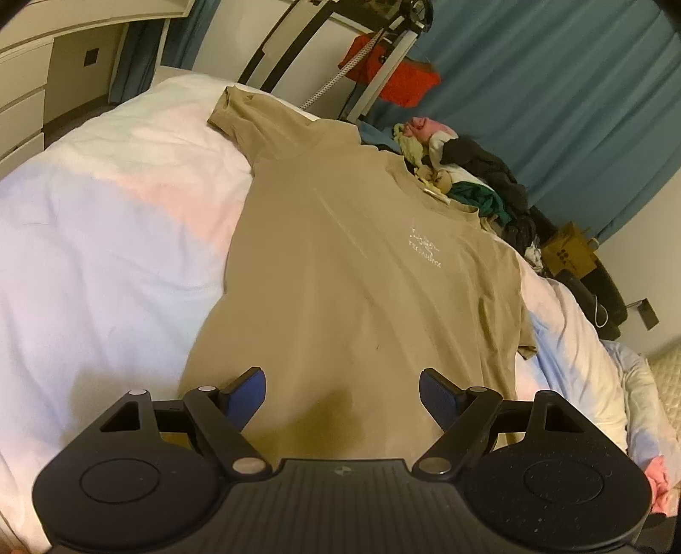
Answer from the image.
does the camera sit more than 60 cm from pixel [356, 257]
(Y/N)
N

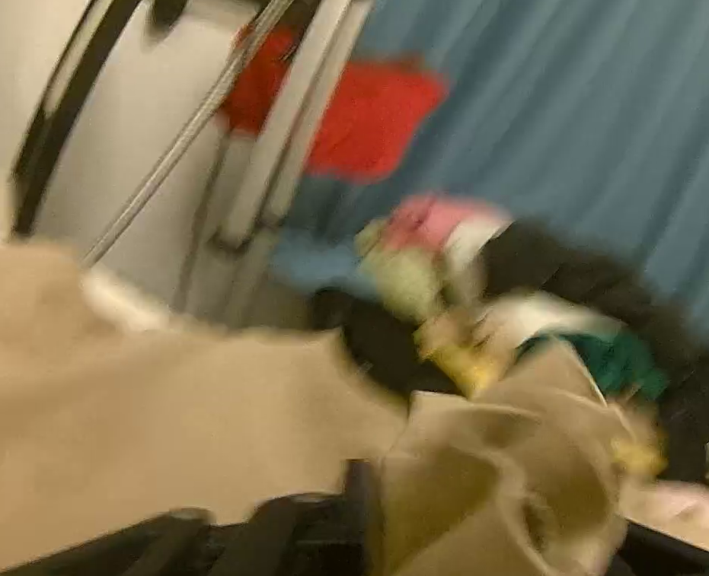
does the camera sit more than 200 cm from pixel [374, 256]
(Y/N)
N

